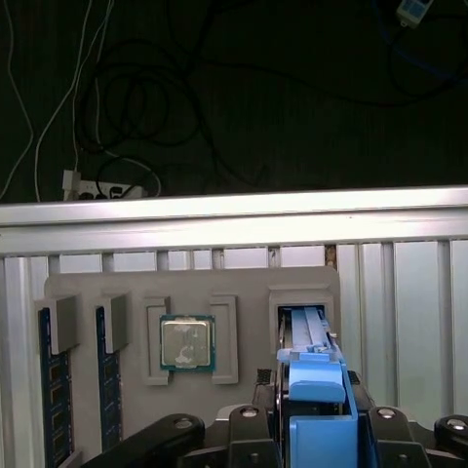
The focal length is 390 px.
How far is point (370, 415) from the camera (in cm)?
11.0
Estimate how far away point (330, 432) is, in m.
0.11
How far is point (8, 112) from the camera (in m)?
1.13
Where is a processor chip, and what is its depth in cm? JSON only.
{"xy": [185, 335], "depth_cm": 25.5}
